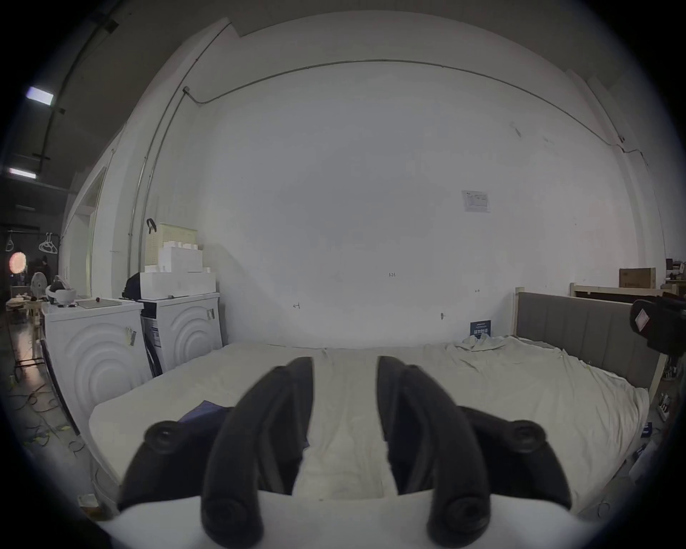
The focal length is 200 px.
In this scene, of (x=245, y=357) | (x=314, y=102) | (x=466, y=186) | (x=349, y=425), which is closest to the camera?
(x=349, y=425)

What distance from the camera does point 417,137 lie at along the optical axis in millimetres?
1262

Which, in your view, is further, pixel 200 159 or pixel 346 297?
pixel 200 159

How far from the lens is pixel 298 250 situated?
1.365 meters

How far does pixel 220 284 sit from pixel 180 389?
101.8 centimetres

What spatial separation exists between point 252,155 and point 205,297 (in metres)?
1.210

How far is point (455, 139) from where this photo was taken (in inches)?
48.14

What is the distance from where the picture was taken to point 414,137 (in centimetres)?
126.5

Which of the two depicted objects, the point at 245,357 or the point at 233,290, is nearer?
the point at 245,357

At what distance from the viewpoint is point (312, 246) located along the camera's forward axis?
135.3cm

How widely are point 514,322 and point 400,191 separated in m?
1.251

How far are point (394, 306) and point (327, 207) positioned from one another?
2.639 ft

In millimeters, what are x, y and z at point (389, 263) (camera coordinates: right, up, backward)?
(299, 75, -1287)

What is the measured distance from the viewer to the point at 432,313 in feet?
4.075

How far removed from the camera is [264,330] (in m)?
1.387

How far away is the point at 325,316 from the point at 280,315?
330mm

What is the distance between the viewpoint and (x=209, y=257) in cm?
147.2

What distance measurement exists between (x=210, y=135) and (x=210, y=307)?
1.795m

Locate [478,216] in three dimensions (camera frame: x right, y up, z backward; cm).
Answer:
(96.3, 41.7, -120.8)

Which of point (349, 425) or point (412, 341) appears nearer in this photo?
point (349, 425)

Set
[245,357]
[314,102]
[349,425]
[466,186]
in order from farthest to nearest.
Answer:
[314,102]
[466,186]
[245,357]
[349,425]

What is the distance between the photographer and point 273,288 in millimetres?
1385

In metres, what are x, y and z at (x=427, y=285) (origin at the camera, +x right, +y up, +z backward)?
(0.549, -0.064, -1.253)
